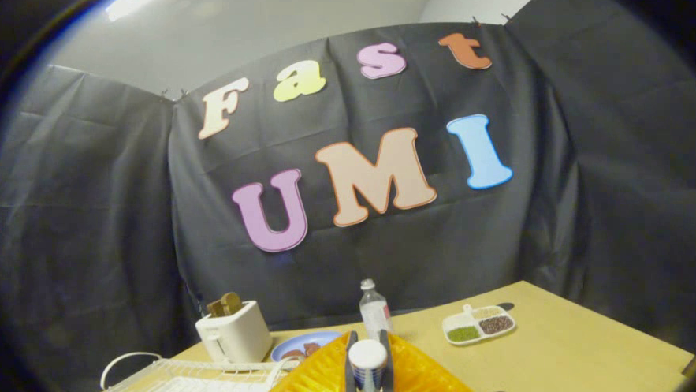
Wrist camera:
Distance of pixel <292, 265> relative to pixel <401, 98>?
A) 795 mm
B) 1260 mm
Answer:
A) 795 mm
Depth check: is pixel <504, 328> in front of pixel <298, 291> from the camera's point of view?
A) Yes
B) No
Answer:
A) Yes
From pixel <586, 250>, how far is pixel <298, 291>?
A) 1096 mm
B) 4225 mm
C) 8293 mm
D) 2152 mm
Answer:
A) 1096 mm
